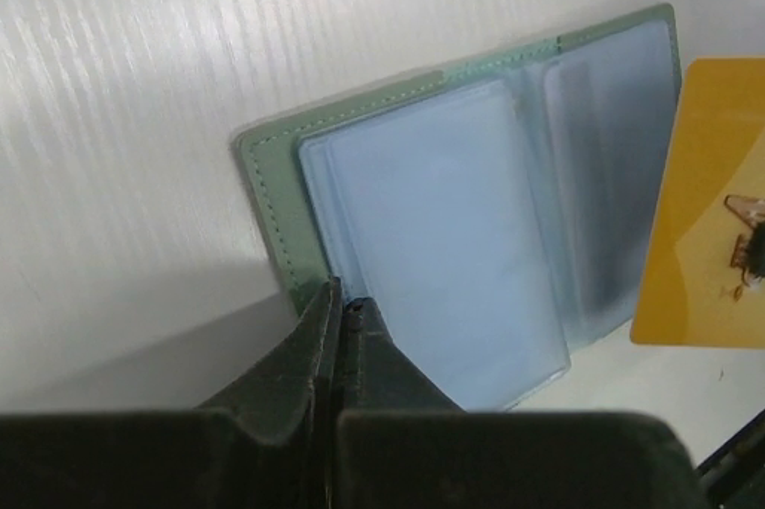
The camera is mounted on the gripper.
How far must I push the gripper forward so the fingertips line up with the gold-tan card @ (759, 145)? about 0.030 m
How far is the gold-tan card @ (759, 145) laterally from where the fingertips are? right 0.103 m
